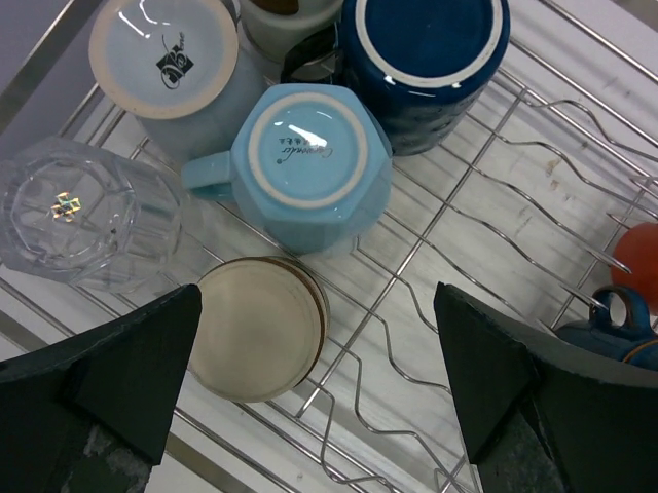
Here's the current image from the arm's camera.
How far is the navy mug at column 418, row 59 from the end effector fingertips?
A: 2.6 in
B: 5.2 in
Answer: B
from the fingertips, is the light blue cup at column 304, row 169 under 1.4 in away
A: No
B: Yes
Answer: A
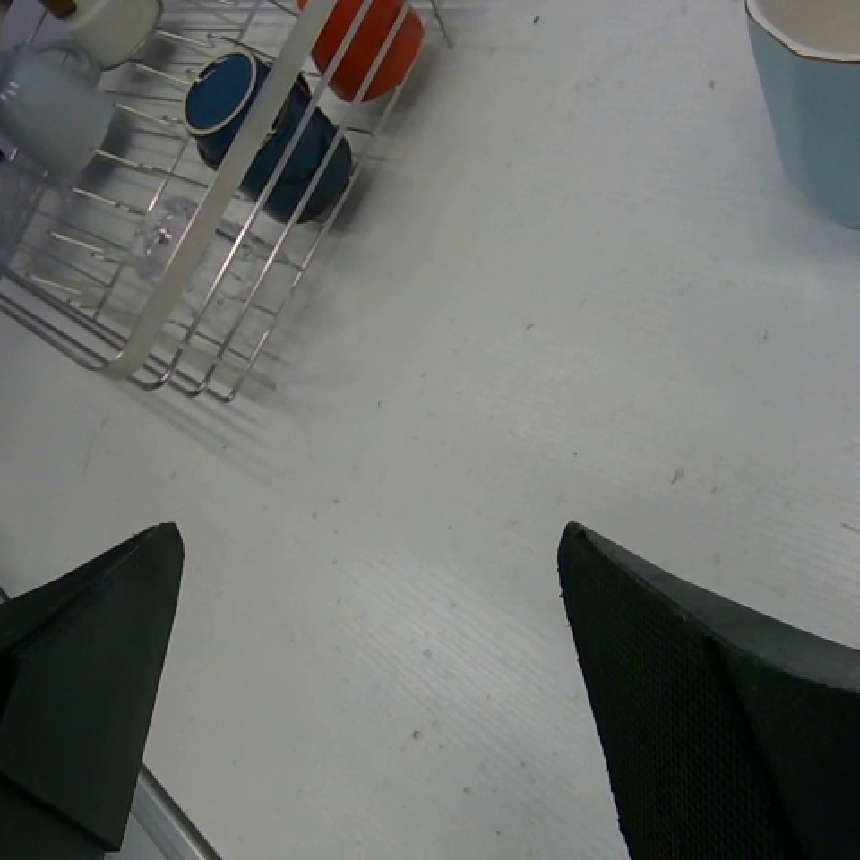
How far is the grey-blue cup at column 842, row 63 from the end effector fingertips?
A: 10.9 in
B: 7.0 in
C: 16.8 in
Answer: B
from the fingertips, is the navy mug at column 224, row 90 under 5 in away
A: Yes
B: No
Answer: B
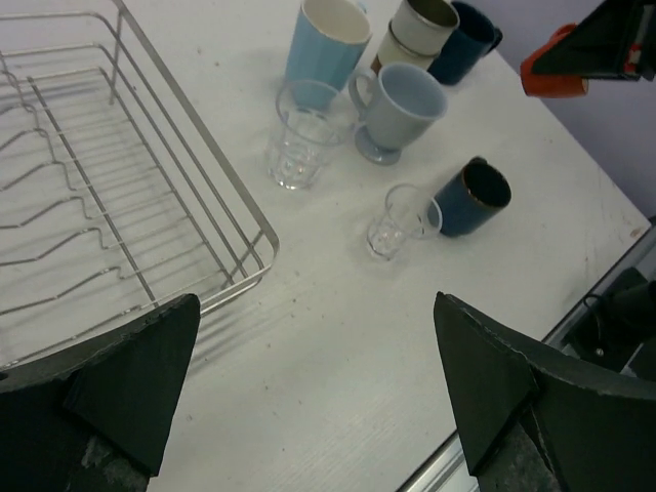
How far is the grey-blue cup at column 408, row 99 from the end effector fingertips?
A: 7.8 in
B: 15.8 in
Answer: B
